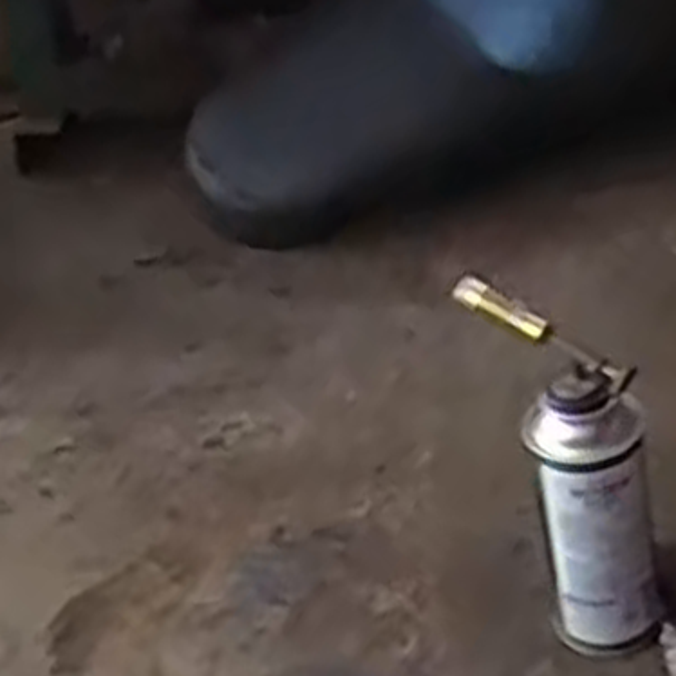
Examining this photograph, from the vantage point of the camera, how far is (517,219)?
1312mm

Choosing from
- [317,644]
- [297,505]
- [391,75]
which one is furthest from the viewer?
[391,75]

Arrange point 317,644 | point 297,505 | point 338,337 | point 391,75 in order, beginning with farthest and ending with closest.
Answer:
1. point 391,75
2. point 338,337
3. point 297,505
4. point 317,644

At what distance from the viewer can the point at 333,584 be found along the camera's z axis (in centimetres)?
97.2

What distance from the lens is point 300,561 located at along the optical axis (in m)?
1.00

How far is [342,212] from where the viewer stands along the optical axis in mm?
1303

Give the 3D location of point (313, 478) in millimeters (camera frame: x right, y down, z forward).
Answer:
(-18, 105, 1072)

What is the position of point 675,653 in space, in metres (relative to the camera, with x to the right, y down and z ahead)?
(0.201, 0.188, 0.839)

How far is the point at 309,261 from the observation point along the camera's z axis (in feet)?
4.23

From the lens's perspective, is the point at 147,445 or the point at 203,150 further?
the point at 203,150

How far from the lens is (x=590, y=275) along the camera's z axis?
1.23 m

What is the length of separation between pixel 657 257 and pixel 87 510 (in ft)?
1.74

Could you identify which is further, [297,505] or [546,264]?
[546,264]

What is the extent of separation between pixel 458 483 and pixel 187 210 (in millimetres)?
464

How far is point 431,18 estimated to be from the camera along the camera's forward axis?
134.4cm

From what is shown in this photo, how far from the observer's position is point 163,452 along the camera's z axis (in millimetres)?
1117

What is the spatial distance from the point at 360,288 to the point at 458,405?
19.4 centimetres

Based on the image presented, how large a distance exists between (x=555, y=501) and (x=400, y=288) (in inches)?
20.55

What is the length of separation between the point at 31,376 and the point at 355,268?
0.30 m

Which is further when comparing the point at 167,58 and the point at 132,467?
the point at 167,58

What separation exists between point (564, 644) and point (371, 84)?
0.63m

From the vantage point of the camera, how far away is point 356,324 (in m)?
1.22

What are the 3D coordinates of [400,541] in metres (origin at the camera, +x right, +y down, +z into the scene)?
(0.044, 0.143, 0.997)
